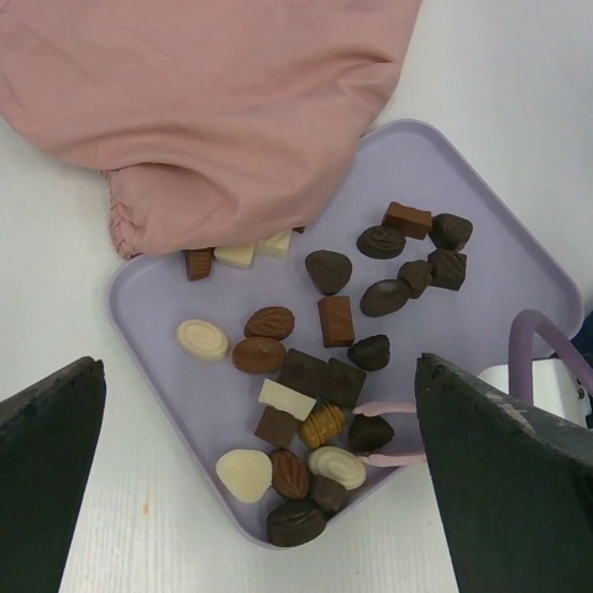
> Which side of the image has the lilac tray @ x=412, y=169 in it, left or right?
Right.
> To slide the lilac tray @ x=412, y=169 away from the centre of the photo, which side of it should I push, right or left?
Left.
